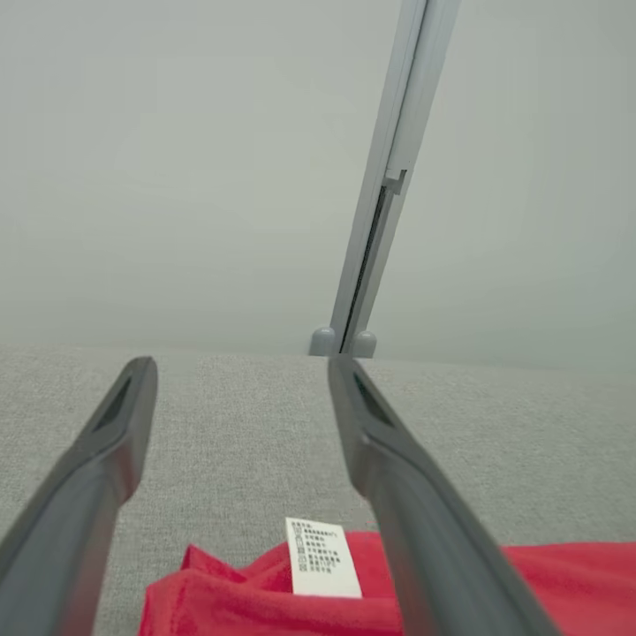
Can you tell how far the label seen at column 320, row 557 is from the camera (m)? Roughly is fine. 0.17m
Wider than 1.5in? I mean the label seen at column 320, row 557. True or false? false
